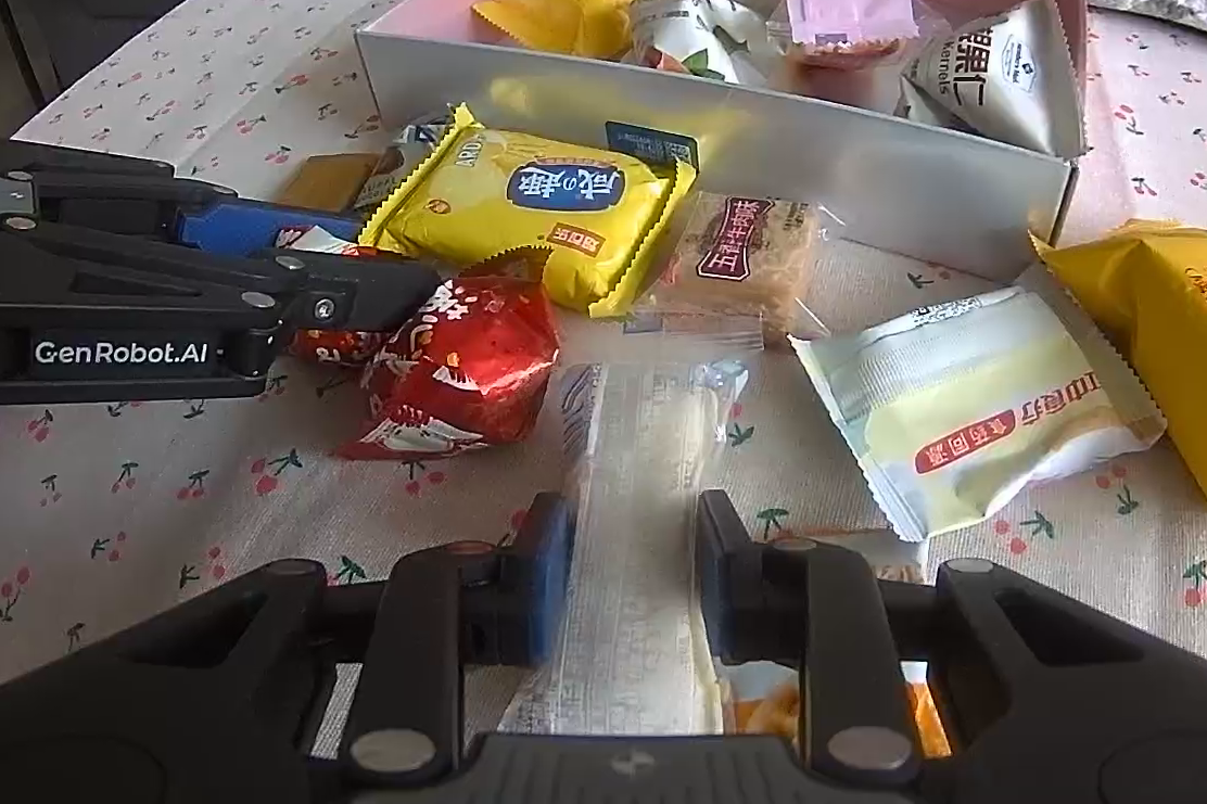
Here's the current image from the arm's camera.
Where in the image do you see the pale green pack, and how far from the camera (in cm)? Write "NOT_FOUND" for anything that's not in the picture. <974, 404>, 17.8 centimetres
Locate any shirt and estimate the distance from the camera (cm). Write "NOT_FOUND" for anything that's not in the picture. NOT_FOUND
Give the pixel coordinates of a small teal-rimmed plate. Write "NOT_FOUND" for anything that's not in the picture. NOT_FOUND
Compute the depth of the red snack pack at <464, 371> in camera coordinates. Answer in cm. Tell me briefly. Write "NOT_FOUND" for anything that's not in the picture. Close to 18.0 centimetres.
